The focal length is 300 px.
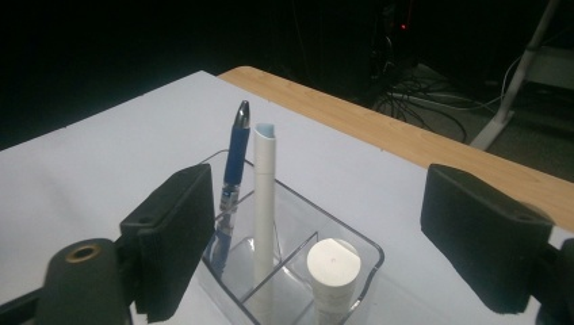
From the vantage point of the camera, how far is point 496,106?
1.615 metres

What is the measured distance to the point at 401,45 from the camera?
6.070ft

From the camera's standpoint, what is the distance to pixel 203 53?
3.384 ft

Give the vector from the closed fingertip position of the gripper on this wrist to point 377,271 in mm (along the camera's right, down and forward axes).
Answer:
(32, 43, 22)

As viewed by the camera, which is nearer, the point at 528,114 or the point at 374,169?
the point at 374,169

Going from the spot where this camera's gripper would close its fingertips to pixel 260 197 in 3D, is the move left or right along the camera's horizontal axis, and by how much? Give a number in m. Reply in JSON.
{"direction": "left", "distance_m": 0.024}

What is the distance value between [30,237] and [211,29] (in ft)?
3.037

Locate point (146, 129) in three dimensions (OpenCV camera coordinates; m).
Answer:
(-0.206, -0.049, 0.432)

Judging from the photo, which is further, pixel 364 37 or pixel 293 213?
pixel 364 37

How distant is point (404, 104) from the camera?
1766 mm

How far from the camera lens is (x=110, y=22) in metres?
0.745

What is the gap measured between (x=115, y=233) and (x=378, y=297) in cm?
24.8

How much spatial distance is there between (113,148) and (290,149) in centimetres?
24.4

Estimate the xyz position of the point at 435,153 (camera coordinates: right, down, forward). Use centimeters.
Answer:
(18.7, -1.1, 37.0)

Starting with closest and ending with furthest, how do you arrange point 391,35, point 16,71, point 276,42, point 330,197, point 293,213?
point 293,213, point 330,197, point 16,71, point 276,42, point 391,35

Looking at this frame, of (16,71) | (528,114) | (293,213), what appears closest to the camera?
(293,213)

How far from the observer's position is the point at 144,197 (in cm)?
32.4

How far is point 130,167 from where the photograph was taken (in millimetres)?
367

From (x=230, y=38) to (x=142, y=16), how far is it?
0.376 m

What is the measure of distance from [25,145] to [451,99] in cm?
194.8

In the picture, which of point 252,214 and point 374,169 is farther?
point 374,169

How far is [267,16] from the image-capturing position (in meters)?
1.293

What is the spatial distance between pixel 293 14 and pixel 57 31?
96.6 centimetres

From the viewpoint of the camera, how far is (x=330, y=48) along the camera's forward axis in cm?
150.3

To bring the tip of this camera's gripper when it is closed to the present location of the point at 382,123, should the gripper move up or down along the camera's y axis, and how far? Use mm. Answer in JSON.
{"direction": "up", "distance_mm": 63}

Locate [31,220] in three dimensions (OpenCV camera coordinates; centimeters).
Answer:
(-27.0, 6.1, 30.9)

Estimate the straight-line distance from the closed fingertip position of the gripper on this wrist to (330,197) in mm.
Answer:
196
